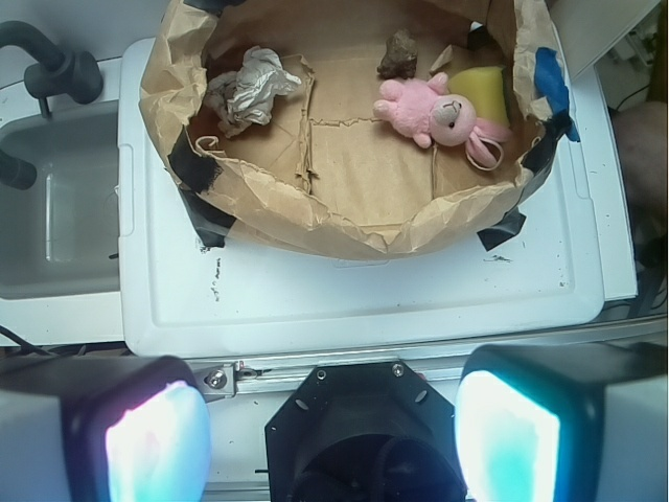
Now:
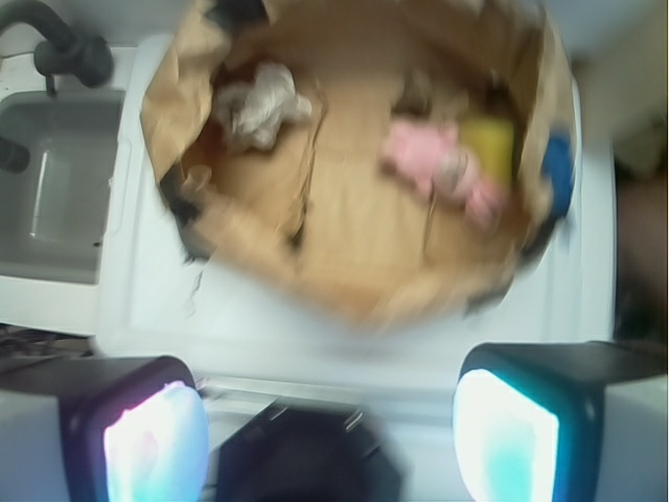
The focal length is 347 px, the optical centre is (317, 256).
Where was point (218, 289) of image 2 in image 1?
[239, 271]
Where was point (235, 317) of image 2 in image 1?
[260, 295]
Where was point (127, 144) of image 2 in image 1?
[128, 148]
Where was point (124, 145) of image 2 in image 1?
[126, 150]
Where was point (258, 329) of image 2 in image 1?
[284, 304]
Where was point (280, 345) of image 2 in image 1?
[309, 316]
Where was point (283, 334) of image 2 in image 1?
[310, 304]
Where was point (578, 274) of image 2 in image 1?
[588, 199]
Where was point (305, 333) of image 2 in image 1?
[331, 299]
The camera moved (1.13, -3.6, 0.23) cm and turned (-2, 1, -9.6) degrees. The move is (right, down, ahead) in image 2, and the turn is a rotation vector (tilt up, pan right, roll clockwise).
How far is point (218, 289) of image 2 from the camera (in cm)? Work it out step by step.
Match in image 1: (239, 271)
Lens distortion: small
With the camera's turn undone = (239, 271) rotated by (2, -1, 9.6) degrees = (232, 245)
Parallax in y = 245 − 289 = -44 px
Pixels from centre = 245 − 256 = -11 px
Depth = (focal length × move down − pixels from centre × move ahead) / parallax = (347 × (-3.6) − (-11) × 0.23) / (-44) = (-1249.2 − (-2.53)) / (-44) = -1246.67 / (-44) = 28.3 cm
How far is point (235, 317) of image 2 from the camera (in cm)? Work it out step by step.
Match in image 1: (260, 295)
Lens distortion: small
With the camera's turn undone = (260, 295) rotated by (2, -1, 9.6) degrees = (249, 272)
Parallax in y = 272 − 317 = -45 px
Pixels from centre = 272 − 256 = 16 px
Depth = (focal length × move down − pixels from centre × move ahead) / parallax = (347 × (-3.6) − 16 × 0.23) / (-45) = (-1249.2 − 3.68) / (-45) = -1252.88 / (-45) = 27.8 cm
